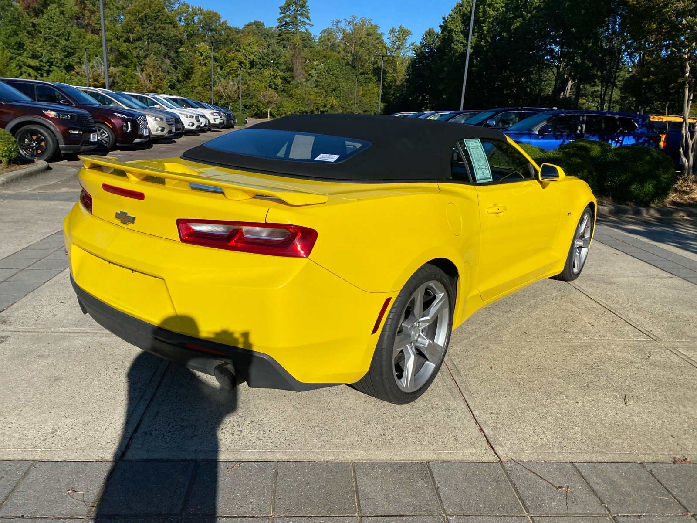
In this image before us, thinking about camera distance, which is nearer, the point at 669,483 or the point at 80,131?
the point at 669,483

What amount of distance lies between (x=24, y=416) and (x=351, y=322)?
171 cm

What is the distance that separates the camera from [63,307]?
163 inches

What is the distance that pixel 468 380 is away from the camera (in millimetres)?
3408

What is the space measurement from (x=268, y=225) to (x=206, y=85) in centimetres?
6532

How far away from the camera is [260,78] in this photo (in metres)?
67.0

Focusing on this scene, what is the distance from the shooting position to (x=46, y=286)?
4.55m

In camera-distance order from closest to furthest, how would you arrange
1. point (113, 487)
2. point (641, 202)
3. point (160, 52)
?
point (113, 487) → point (641, 202) → point (160, 52)

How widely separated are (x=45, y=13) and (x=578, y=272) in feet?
226

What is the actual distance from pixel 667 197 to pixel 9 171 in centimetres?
1173

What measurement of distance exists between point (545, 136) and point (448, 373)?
11.2 meters

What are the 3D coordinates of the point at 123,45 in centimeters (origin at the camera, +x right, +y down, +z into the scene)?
(-2478, -2387, 6147)

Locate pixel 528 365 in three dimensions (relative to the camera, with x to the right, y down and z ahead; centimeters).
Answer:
(117, 68, 363)

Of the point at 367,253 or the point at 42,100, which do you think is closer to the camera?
the point at 367,253

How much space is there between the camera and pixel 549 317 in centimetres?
448

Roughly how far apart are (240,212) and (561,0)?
3541 cm

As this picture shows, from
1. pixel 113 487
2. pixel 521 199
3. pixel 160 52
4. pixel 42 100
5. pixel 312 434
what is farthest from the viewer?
pixel 160 52

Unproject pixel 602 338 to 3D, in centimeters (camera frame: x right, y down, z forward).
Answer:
(188, 57, 413)

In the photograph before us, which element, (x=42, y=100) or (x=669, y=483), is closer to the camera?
(x=669, y=483)

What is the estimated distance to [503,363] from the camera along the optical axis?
3637 millimetres

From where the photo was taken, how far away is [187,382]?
3.20 m

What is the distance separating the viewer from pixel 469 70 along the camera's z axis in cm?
4569

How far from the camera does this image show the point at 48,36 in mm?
55844
